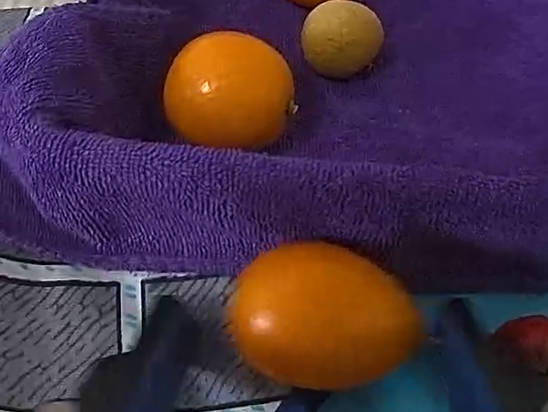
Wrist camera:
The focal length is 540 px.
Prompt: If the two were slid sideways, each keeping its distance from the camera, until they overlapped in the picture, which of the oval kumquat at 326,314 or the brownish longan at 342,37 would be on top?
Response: the oval kumquat

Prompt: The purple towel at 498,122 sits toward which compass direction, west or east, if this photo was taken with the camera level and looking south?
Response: west

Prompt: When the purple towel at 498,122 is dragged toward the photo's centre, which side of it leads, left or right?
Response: left

